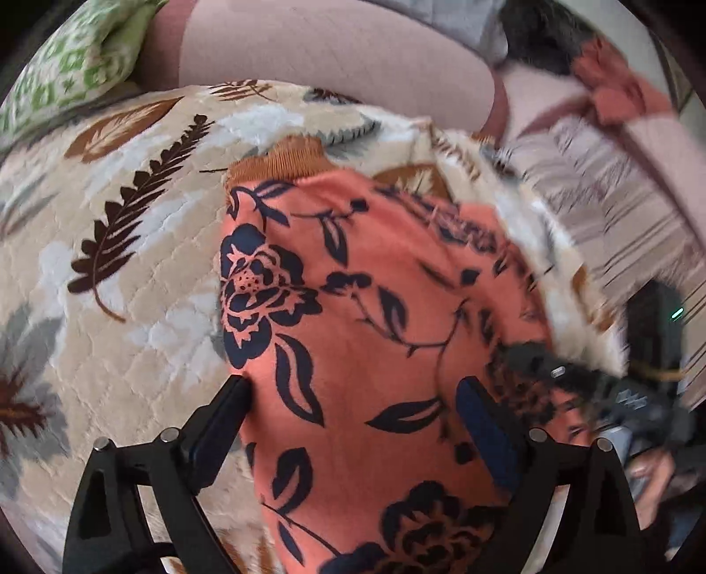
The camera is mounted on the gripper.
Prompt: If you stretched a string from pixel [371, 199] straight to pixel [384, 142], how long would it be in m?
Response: 0.196 m

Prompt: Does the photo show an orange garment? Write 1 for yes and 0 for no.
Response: 1

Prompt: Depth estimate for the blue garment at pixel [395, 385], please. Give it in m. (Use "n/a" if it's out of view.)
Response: n/a

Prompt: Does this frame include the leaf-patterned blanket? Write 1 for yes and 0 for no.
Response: 1

